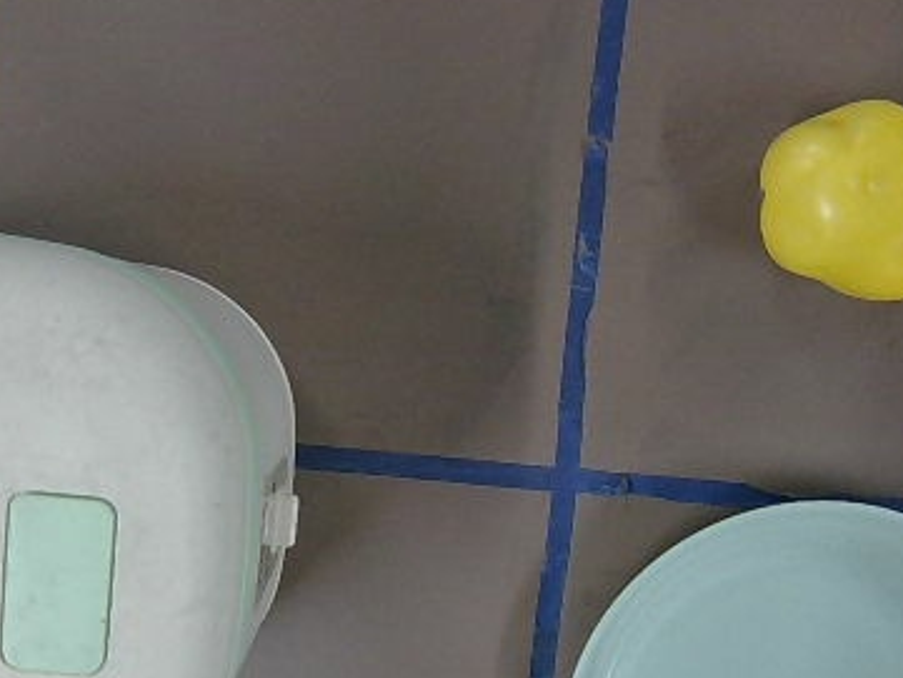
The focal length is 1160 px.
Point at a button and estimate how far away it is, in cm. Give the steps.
Location: (56, 536)
Endpoints: (51, 671), (63, 496)
Size in pixels = sqrt((63 - 51)**2 + (671 - 496)**2) = 175 px
True size ~ 4.4 cm
Distance = focal length * true size / size in pixels = 1160 * 4.4 / 175 = 29.2 cm
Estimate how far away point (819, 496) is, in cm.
47.0
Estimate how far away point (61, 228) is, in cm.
45.1
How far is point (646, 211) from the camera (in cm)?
45.3
